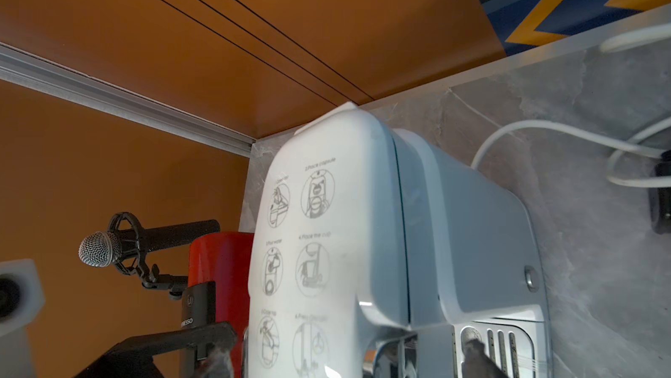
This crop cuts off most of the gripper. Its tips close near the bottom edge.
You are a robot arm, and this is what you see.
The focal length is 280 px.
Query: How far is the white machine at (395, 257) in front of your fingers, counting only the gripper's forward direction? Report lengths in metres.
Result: 0.031 m
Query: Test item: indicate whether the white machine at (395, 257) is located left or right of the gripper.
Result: right
